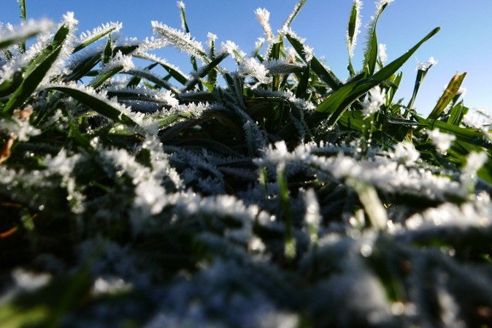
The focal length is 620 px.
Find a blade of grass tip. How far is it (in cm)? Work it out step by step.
Position in the image: (360, 86)
Edges: (311, 121), (439, 29)
Span in the image = √((439 - 311)² + (121 - 29)²) = 158 px
True span ≈ 3.6 cm
Depth = focal length · true span / span in the image = 620 · 3.6 / 158 = 14.1 cm
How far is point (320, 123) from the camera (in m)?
0.145
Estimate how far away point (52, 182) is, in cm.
10.2
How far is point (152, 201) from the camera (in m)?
0.094
